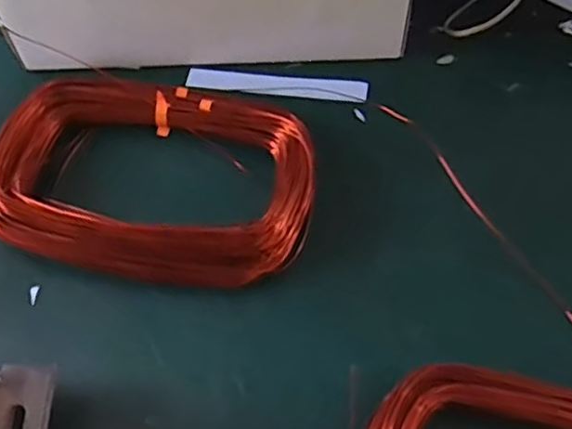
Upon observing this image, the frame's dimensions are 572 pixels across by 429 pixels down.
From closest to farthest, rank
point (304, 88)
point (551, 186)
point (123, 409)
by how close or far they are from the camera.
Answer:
point (123, 409), point (551, 186), point (304, 88)

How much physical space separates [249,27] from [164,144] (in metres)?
0.084

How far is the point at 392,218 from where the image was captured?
350mm

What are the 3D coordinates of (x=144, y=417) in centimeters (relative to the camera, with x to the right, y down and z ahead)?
(-6.6, 9.5, 30.1)

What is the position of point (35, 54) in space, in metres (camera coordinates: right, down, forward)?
(-0.156, -0.100, 0.398)

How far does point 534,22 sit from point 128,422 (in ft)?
1.115

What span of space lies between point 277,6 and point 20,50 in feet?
0.537

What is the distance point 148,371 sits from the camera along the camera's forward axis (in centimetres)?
31.1

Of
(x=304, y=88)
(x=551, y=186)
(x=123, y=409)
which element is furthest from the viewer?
(x=304, y=88)

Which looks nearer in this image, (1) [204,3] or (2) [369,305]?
(2) [369,305]

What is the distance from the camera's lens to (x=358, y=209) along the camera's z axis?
1.161 ft

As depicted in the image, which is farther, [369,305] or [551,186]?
[551,186]

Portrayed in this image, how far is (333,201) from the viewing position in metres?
0.355

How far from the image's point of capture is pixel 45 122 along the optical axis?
366mm

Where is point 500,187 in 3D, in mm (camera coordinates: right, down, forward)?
(117, -15, 355)

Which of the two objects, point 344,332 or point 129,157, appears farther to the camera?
point 129,157

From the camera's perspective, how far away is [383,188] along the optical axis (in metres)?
0.360

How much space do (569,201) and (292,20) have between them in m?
0.181

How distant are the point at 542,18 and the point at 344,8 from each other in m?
0.145

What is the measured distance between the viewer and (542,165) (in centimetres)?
36.1

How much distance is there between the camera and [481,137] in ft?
1.221

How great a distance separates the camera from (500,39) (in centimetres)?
40.8

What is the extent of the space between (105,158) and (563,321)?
0.259 m
